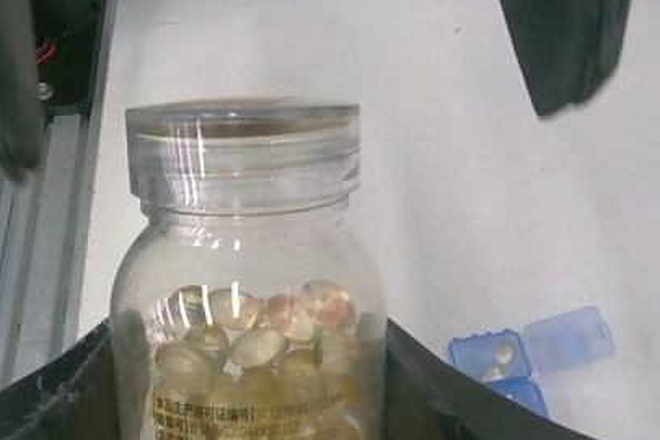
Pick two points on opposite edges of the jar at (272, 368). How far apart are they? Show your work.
Actual size ≈ 4.7 cm
Opposite edges: (116, 368), (382, 368)
Apparent size = 382 - 116 = 266 px
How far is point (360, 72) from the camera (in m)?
0.469
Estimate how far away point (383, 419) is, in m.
0.118
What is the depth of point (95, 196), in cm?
44.5
